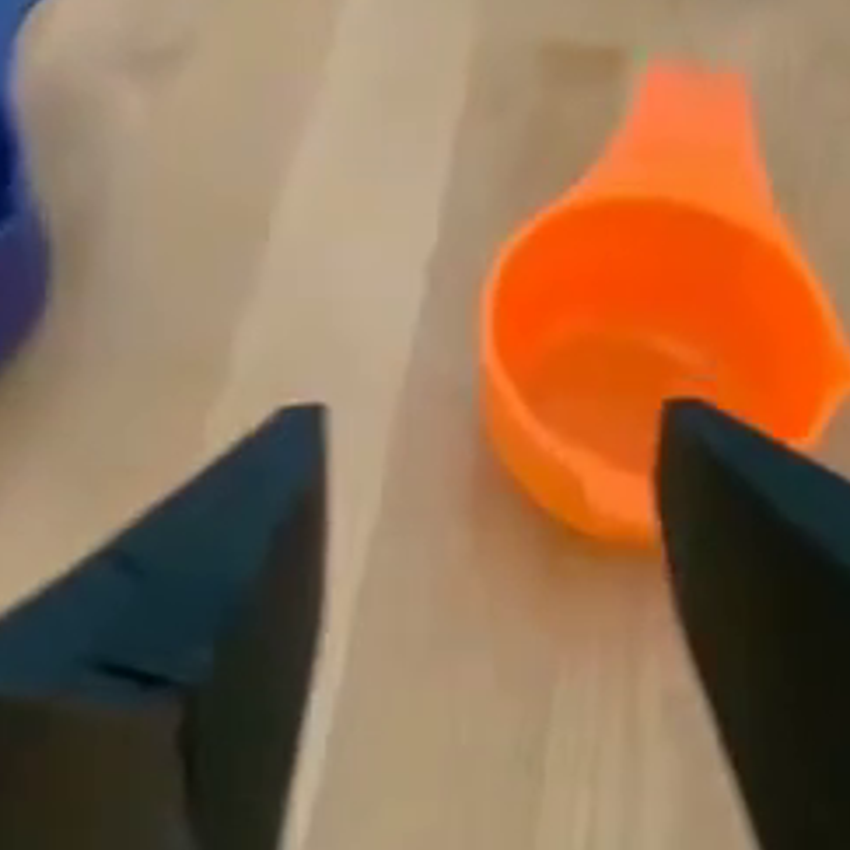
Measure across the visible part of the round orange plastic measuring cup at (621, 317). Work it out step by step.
Physical span ≈ 8.3 cm
Edge pixels: (479, 378), (798, 244)
Span in the image = √((798 − 479)² + (378 − 244)²) = 346 px
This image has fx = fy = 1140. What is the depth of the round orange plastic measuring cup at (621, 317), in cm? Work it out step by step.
Distance = focal length × physical span ÷ span in the image = 1140 × 8.3 ÷ 346 = 27.3 cm
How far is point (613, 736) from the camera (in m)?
0.246
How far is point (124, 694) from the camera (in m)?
0.056
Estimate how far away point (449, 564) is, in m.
0.269
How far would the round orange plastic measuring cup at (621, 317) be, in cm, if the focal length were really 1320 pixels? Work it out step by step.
Distance = focal length × physical span ÷ span in the image = 1320 × 8.3 ÷ 346 = 31.7 cm
